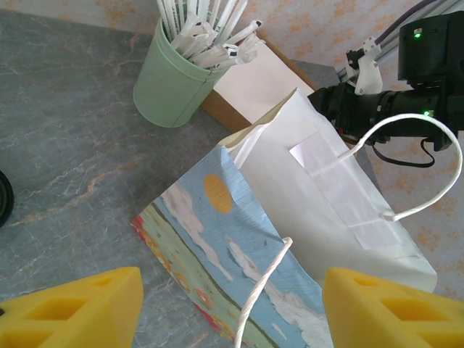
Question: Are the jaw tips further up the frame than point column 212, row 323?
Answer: Yes.

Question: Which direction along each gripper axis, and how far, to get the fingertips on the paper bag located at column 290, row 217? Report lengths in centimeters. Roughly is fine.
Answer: 7 cm right; 12 cm down; 21 cm forward.

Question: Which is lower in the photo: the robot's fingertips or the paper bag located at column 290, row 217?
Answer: The robot's fingertips.

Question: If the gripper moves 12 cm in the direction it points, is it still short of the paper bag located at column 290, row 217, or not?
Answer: Yes.

